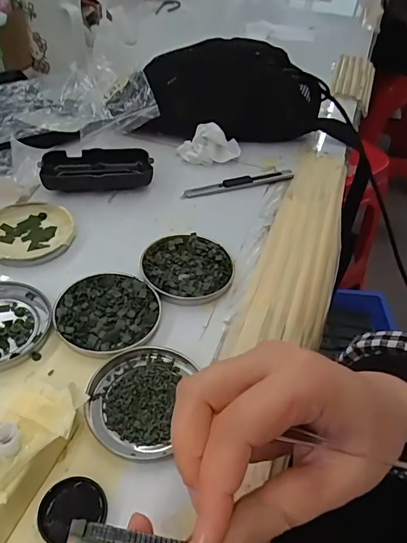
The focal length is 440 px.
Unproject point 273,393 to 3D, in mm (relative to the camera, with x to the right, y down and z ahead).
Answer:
(28, 50, 177)

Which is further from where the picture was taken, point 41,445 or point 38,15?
point 38,15

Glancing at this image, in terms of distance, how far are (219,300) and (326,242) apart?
0.440 feet

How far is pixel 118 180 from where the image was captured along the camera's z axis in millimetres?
445

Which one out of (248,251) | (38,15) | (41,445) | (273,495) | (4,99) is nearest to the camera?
(273,495)

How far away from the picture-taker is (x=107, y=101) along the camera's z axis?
52.0 centimetres

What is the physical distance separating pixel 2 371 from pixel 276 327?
202 millimetres

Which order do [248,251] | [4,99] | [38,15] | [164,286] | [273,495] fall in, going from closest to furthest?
[273,495] → [164,286] → [248,251] → [4,99] → [38,15]

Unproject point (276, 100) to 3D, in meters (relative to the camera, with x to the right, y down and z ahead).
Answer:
(0.090, -0.211, 0.548)

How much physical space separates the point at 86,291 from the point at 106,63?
33.2cm

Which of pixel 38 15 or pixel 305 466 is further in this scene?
pixel 38 15

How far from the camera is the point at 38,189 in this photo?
0.438 m

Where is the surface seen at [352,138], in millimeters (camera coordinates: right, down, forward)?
(194, -173, 579)

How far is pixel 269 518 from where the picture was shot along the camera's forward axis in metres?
0.169

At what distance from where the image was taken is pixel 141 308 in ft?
1.111

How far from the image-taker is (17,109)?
19.00 inches

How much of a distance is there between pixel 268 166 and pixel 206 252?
19.1cm

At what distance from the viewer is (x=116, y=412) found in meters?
0.279

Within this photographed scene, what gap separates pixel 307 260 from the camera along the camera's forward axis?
1.334ft

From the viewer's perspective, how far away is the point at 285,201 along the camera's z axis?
46.5cm

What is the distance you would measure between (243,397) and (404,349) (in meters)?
0.135

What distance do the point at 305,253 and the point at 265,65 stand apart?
235 millimetres

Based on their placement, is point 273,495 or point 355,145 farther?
point 355,145
